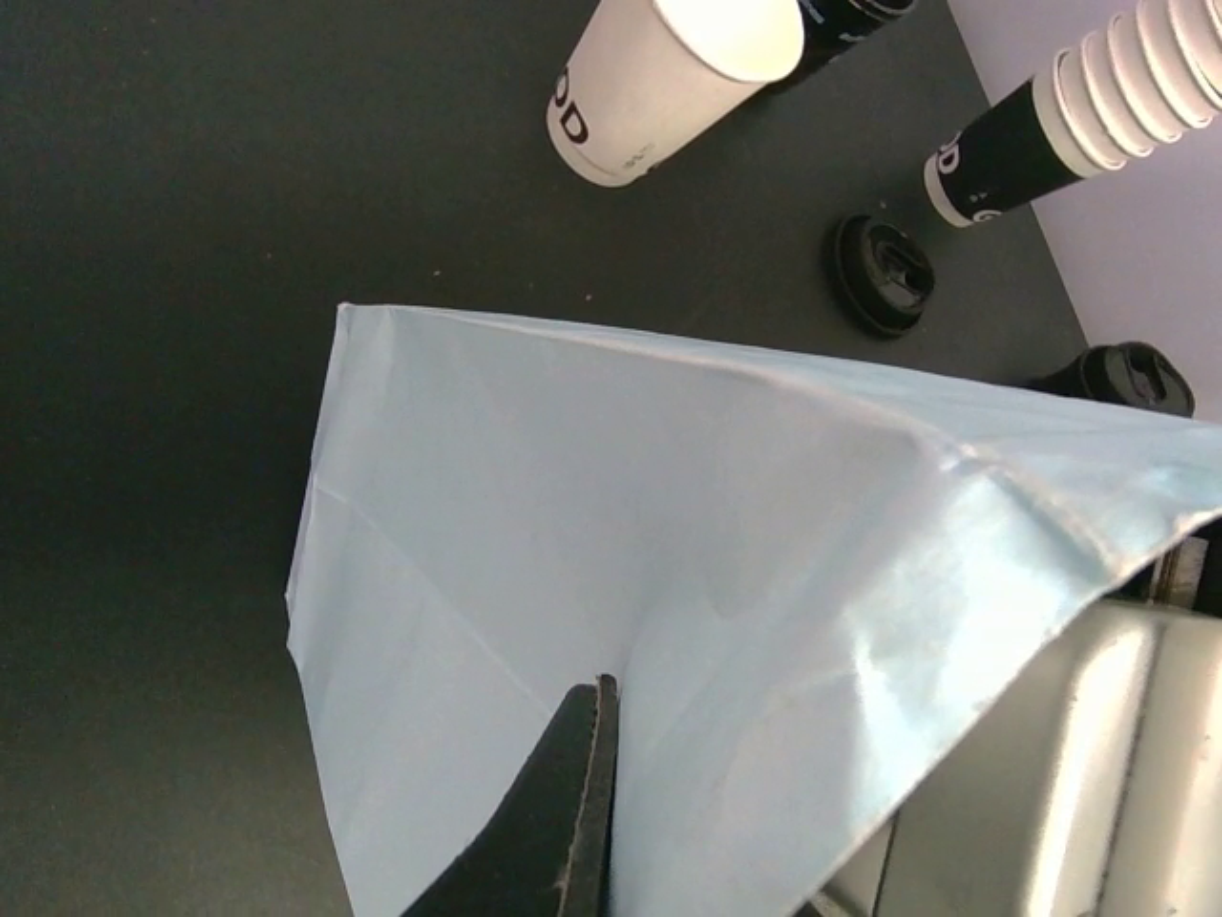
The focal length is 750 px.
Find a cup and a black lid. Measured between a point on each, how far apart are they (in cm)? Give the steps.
Cup: pixel (655, 71), depth: about 31.5 cm
Black lid: pixel (881, 272), depth: about 48.0 cm
Difference across the image: about 16.0 cm
Depth difference = 48.0 - 31.5 = 16.5 cm
Distance = sqrt(difference across the image^2 + depth difference^2) = sqrt(16.0^2 + 16.5^2) = 23.0 cm
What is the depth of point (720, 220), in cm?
44.1
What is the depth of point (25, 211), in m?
0.256
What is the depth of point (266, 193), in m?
0.302
